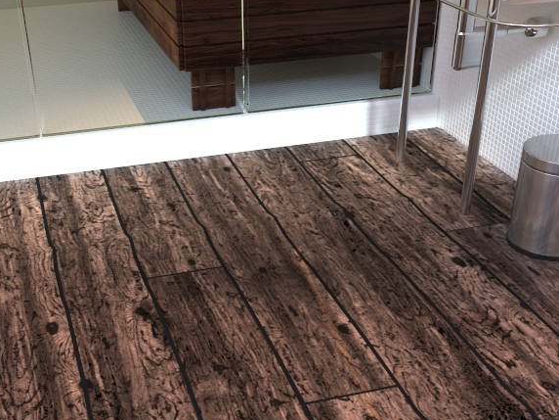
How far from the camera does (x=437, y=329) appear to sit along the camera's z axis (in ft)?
6.63

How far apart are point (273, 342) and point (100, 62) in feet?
3.88

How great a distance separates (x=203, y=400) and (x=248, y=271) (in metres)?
0.53

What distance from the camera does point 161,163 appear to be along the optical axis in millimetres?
2885

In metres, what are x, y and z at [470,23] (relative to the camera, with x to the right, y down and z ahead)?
(0.51, -0.50, 2.39)

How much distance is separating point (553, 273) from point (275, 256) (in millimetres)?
715

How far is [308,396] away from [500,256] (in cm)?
80

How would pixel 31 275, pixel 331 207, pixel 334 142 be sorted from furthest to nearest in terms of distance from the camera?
1. pixel 334 142
2. pixel 331 207
3. pixel 31 275

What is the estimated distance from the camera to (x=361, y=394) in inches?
71.2

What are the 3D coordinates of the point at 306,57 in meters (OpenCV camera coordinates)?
(0.09, -0.51, 2.91)

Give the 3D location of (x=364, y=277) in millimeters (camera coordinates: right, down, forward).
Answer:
(215, 173, 2227)

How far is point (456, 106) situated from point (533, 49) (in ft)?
1.63

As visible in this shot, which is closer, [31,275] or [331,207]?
[31,275]

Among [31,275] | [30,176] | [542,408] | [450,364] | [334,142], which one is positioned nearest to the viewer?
[542,408]

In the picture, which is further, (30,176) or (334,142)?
(334,142)

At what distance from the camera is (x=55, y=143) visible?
2.74m

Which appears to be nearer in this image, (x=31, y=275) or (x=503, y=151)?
(x=31, y=275)

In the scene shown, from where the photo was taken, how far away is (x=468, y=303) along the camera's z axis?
2120 mm

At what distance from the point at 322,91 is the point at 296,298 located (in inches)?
41.9

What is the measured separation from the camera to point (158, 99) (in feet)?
9.22

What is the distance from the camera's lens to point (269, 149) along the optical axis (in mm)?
2995

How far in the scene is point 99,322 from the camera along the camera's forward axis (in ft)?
6.66

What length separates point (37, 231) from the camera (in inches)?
96.0
